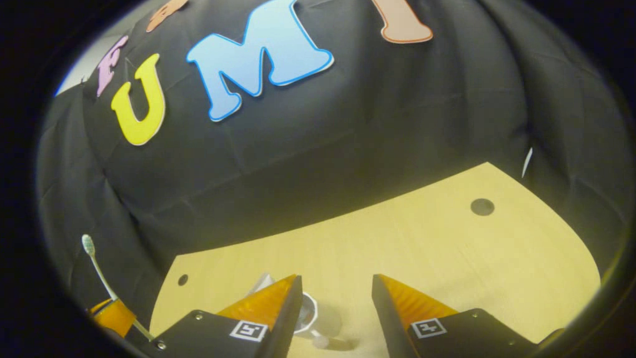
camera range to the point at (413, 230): 354 millimetres
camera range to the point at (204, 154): 503 millimetres
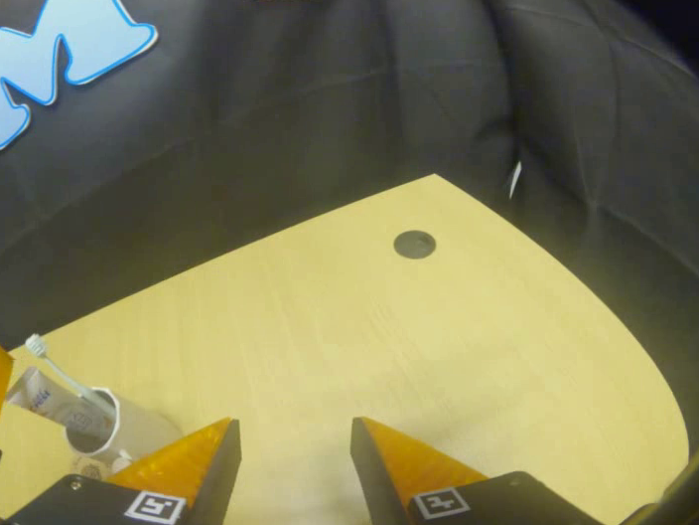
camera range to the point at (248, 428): 239 millimetres
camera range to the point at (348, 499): 181 millimetres
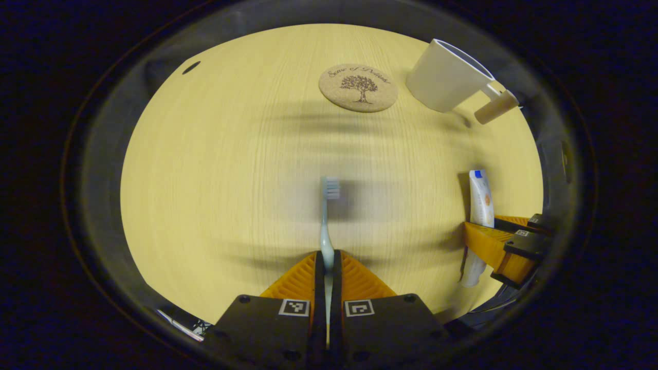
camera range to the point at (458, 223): 153 millimetres
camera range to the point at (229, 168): 152 millimetres
